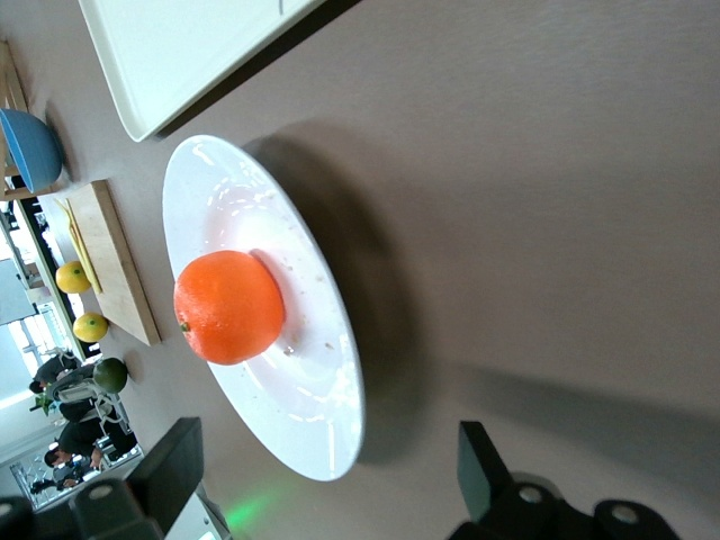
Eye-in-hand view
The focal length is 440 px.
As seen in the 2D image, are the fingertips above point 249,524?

yes

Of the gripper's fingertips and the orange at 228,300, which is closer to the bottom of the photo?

the gripper's fingertips

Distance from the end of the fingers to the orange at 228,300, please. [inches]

4.6 in

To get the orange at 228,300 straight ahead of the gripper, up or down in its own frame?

up

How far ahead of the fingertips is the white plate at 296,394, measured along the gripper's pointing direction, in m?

0.132 m

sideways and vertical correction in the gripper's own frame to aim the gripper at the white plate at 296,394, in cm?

3.4 cm left, 4.0 cm down

